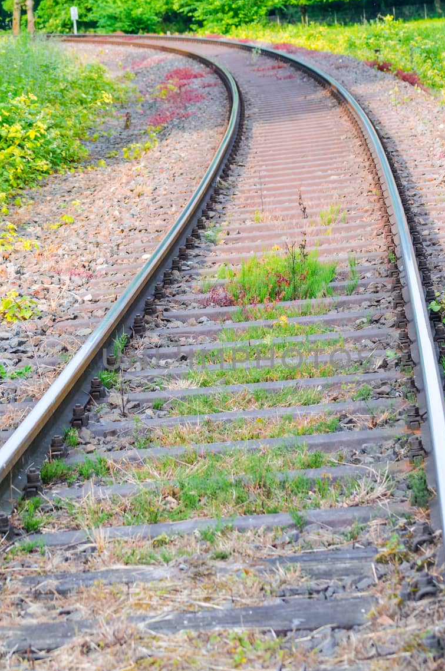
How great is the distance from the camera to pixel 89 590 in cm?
301

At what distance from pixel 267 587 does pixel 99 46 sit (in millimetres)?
29652

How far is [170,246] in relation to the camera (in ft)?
22.9

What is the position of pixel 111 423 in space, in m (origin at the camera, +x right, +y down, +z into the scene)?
(-0.55, 0.44, 4.35)

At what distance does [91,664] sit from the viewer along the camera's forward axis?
8.63 ft

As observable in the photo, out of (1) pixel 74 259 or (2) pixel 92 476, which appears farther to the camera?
(1) pixel 74 259

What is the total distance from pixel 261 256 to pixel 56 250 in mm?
1936

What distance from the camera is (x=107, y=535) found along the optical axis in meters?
3.33

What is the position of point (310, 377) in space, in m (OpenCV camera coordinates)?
(0.47, 0.23, 4.69)

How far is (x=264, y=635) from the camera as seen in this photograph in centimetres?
271

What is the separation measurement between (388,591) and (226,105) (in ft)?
44.2

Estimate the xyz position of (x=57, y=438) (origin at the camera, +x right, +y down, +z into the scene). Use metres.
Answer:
(-0.76, 0.47, 4.05)

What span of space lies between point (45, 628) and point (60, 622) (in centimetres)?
5

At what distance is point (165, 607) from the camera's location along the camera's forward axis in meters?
2.89

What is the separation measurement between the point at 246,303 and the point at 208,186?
10.8 ft

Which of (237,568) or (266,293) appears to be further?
(266,293)

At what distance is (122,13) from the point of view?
3923 centimetres

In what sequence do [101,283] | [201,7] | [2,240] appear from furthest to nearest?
[201,7] > [2,240] > [101,283]

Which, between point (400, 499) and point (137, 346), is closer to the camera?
point (400, 499)

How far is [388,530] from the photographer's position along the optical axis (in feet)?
10.5

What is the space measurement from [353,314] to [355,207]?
9.17 ft

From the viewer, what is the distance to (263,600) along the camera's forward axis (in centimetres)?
289

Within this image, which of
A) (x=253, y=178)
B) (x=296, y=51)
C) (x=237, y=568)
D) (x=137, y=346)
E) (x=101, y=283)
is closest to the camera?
(x=237, y=568)
